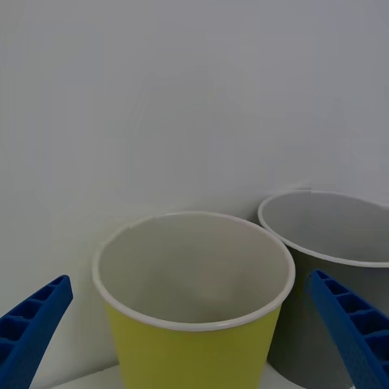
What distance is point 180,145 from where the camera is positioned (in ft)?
1.313

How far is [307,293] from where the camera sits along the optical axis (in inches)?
15.02

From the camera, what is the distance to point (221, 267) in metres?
0.422

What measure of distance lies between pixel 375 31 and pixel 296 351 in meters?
0.472

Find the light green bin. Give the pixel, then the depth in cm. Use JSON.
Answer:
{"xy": [195, 360], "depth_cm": 27.0}

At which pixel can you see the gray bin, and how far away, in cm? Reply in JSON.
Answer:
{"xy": [304, 344], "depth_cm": 42.1}

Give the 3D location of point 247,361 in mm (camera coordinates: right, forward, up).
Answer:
(49, 294, -154)

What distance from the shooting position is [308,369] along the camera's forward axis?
433mm

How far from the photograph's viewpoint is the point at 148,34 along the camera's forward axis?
1.121 ft

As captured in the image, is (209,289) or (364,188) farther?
(364,188)

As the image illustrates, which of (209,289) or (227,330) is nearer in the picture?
(227,330)

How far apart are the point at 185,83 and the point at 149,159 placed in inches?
3.94

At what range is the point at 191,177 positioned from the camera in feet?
1.385

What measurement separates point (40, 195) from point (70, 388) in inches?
11.09

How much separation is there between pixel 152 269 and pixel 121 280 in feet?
0.180

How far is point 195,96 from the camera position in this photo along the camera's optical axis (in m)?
0.386

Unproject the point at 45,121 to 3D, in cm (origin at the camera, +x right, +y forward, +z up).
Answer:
(-15.5, 32.8, 7.6)

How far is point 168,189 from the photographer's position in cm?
41.4

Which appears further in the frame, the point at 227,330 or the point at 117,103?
the point at 117,103
